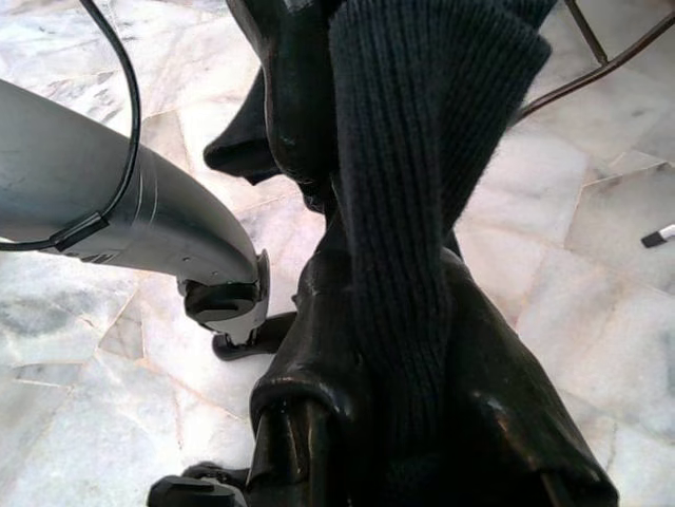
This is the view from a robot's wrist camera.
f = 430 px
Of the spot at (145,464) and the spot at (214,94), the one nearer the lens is the spot at (145,464).
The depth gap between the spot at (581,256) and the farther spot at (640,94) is 0.15 metres.
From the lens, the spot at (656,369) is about 0.73 metres away.
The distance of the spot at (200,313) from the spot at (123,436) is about 0.47 metres.
